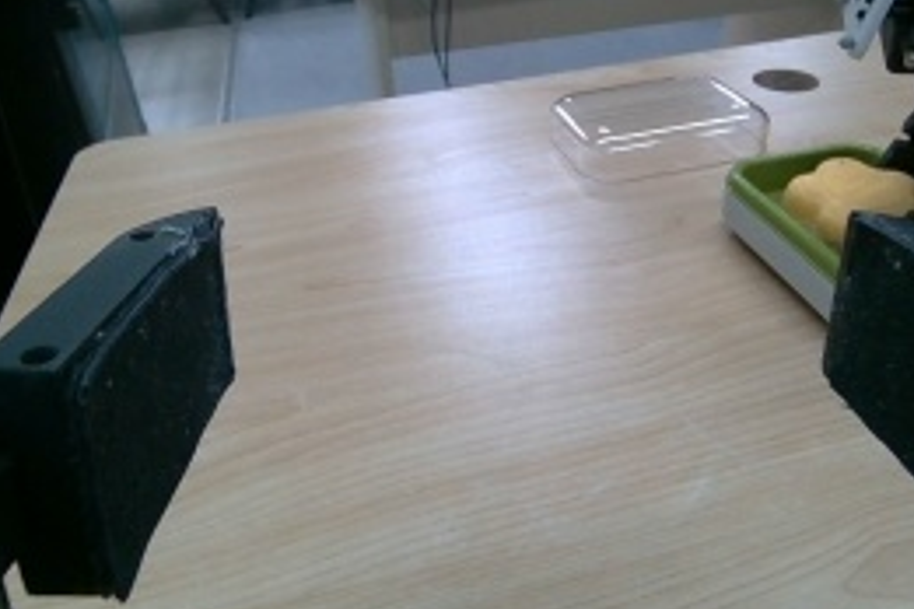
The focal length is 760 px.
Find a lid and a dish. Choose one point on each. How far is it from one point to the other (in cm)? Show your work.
Lid: pixel (656, 124), depth ≈ 50.5 cm
Dish: pixel (761, 204), depth ≈ 37.5 cm
Gap across the image ≈ 6.2 cm
Depth gap = 50.5 − 37.5 = 13.0 cm
Distance = √(gap across the image² + depth gap²) = √(6.2² + 13.0²) = 14.4 cm
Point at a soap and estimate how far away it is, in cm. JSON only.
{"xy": [845, 190], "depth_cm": 36.3}
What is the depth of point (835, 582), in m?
0.245
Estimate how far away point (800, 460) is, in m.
0.288
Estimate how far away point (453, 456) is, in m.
0.303
